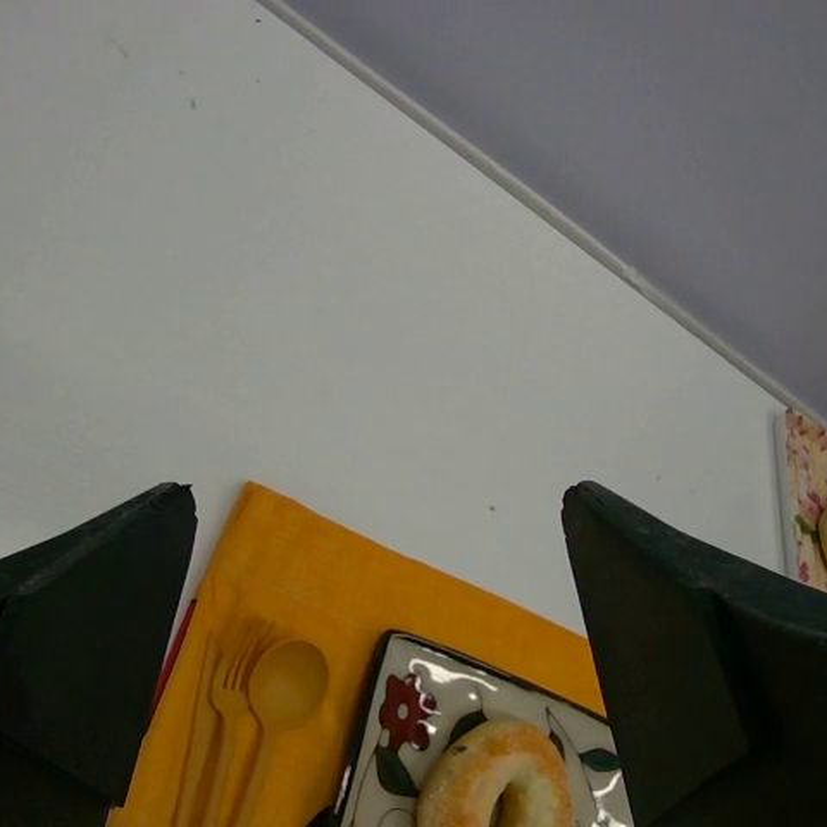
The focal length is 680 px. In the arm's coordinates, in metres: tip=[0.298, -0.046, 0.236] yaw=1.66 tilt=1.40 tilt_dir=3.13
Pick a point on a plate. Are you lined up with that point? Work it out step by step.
Plate: at (428, 693)
Going straight down, the gripper lands at: (145, 642)
Error right in the image ≈ 0.152 m
Error up in the image ≈ -0.016 m
Image right, in the arm's axes = (cos(yaw), sin(yaw)) = (cos(1.66), sin(1.66)) = (-0.089, 0.996)
Image up, in the arm's axes = (-sin(yaw), cos(yaw)) = (-0.996, -0.089)
Move = error right × image right + error up × image up = 0.152 × (-0.089, 0.996) + (-0.016) × (-0.996, -0.089) = (0.002, 0.153) m
New position = tip + move = (0.298, -0.046) + (0.002, 0.153) = (0.300, 0.107) m
Distance to move = √(0.002² + 0.153²) = 0.153 m
Lined up (within 0.02 m)? 0.153 ≥ 0.02, so no
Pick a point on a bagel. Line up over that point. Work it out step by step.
Bagel: at (509, 765)
Going straight down, the gripper lands at: (145, 642)
Error right in the image ≈ 0.185 m
Error up in the image ≈ -0.052 m
Image right, in the arm's axes = (cos(yaw), sin(yaw)) = (cos(1.66), sin(1.66)) = (-0.089, 0.996)
Image up, in the arm's axes = (-sin(yaw), cos(yaw)) = (-0.996, -0.089)
Move = error right × image right + error up × image up = 0.185 × (-0.089, 0.996) + (-0.052) × (-0.996, -0.089) = (0.035, 0.189) m
New position = tip + move = (0.298, -0.046) + (0.035, 0.189) = (0.333, 0.143) m
Distance to move = √(0.035² + 0.189²) = 0.192 m
Lined up before moving (within 0.02 m)? 0.192 ≥ 0.02, so no
